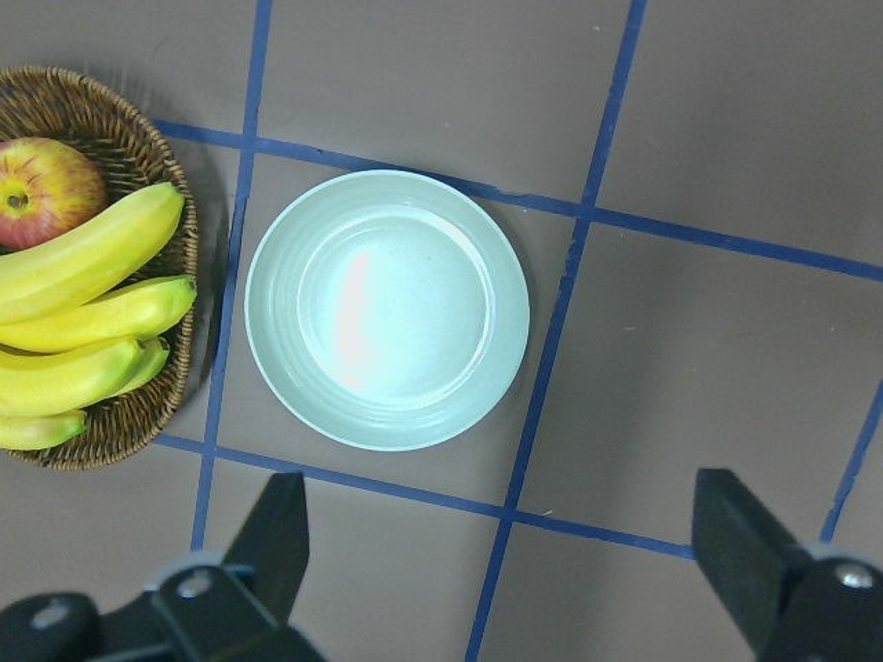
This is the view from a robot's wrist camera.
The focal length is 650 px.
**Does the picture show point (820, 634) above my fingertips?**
no

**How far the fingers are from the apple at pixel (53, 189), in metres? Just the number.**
0.368

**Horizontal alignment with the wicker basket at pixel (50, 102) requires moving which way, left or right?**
left

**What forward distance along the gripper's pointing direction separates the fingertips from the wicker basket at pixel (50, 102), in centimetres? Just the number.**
29.5

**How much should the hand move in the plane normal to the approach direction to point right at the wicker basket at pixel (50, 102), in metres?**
left 0.286 / up 0.130

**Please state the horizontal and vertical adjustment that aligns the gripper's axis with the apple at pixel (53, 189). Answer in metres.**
left 0.262 / up 0.073

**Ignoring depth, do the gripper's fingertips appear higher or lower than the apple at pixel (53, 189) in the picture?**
lower

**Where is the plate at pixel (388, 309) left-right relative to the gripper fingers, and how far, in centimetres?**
left 6.4

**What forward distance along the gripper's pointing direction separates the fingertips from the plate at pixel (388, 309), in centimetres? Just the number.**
30.4

